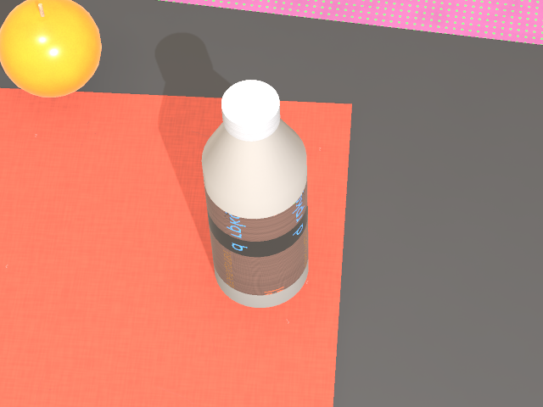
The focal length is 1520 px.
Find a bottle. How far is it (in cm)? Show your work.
Pixel: (256, 198)
Edge pixels: (205, 194), (306, 192)
Span in pixels = sqrt((306 - 205)^2 + (194 - 192)^2) = 101 px
Real span: about 5.5 cm
Depth = focal length * real span / span in pixels = 1520 * 5.5 / 101 = 82.8 cm
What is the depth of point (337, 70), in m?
0.997
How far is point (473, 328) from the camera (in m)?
0.888
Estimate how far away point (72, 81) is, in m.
0.959
